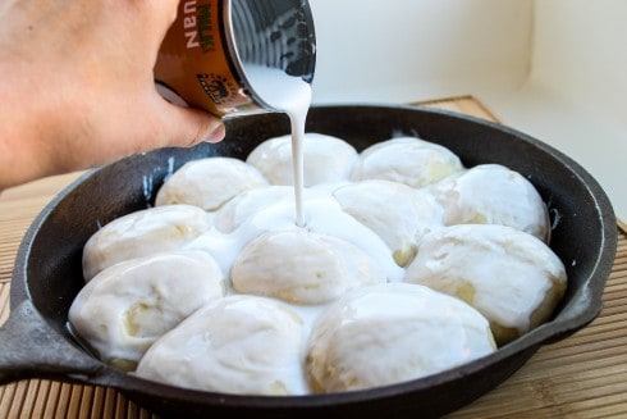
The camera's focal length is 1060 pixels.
How long do you think the baked bun at (x=392, y=337) is?
A. 3.5 centimetres
B. 7.6 centimetres
C. 35.8 centimetres
D. 16.5 centimetres
B
Give me the range from the camera to the baked bun at (x=392, y=337).
A. 91.7 centimetres
B. 44.0 centimetres
B
